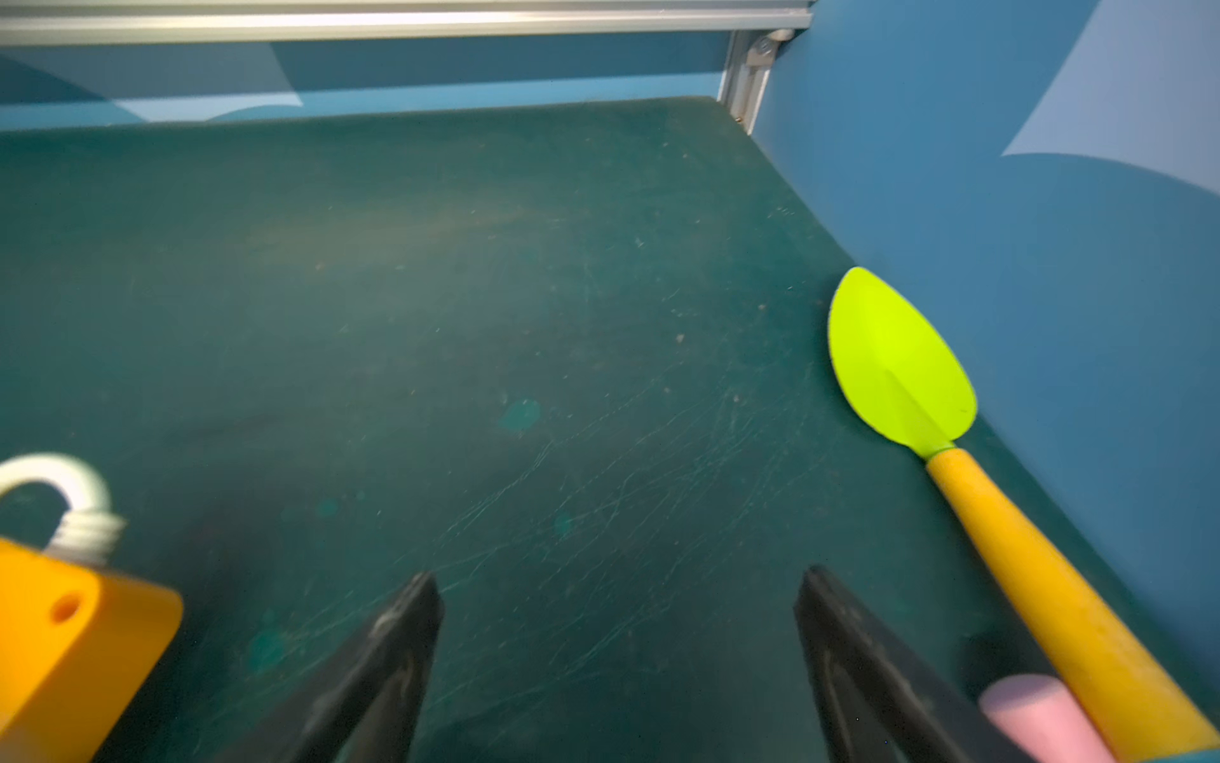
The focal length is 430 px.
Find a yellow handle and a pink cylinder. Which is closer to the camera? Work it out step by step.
Yellow handle: at (1049, 583), depth: about 15.8 cm
Pink cylinder: at (1035, 721), depth: about 13.8 cm
Compare the depths: 13.8 < 15.8
Answer: pink cylinder
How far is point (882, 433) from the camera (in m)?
0.216
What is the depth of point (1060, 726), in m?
0.138
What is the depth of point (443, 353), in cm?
23.4
